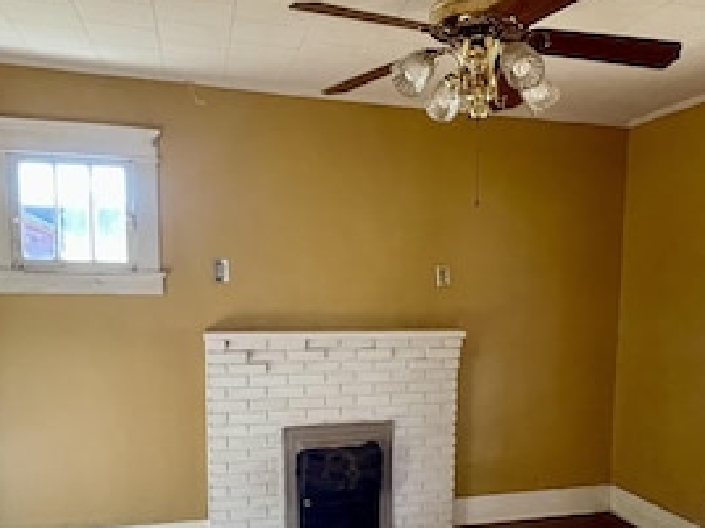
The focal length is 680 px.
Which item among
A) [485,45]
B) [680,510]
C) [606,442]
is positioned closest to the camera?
[485,45]

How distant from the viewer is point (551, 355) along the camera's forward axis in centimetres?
444

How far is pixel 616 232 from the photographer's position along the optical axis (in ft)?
14.9

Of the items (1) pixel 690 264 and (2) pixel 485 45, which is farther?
(1) pixel 690 264

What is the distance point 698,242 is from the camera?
3.82 m

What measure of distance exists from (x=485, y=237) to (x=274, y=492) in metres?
2.04

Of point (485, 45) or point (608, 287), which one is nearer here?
point (485, 45)

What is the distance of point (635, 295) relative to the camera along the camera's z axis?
14.4 ft

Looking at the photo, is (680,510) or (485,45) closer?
(485,45)

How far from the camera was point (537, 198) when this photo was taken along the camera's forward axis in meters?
4.42

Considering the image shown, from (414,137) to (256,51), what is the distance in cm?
117

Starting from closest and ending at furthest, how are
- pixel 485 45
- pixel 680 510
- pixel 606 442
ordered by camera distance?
pixel 485 45, pixel 680 510, pixel 606 442

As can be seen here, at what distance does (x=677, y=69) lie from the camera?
3.38m

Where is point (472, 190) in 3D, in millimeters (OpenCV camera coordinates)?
(782, -433, 4339)

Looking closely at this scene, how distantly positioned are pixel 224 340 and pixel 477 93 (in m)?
2.28

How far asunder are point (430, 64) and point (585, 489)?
3481mm

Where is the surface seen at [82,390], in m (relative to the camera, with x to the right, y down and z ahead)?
(-1.44, 0.72, 3.84)

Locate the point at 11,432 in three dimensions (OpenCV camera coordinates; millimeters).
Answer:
(-1791, 932, 3765)

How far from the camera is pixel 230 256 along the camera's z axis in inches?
158

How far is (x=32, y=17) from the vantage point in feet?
10.5

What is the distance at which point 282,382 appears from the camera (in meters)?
3.96

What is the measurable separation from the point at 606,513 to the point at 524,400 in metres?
1.02

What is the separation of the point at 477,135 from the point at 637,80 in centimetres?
107
